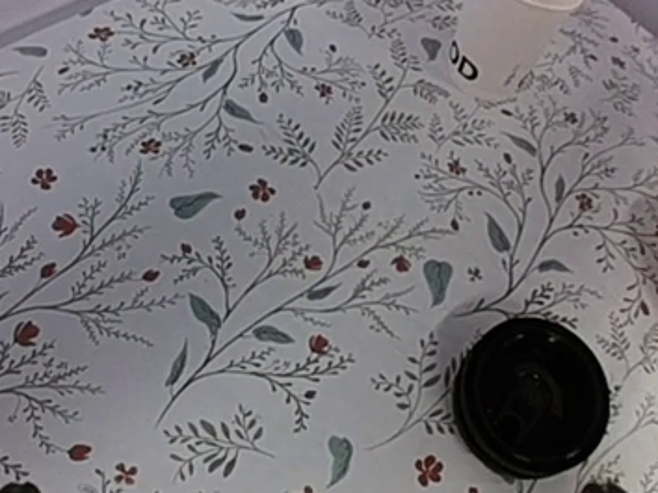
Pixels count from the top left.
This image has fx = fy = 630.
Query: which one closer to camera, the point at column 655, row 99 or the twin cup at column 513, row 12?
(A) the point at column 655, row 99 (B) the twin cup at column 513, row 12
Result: B
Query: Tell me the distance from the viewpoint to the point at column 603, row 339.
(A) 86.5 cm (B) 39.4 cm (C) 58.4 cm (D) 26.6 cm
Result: B
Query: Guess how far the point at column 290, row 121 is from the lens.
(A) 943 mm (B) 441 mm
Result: B
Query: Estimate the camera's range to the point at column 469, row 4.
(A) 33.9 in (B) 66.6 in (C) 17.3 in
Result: C
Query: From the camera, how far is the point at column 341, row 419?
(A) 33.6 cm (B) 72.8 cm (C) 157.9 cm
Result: A
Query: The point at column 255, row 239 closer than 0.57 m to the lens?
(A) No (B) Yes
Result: B
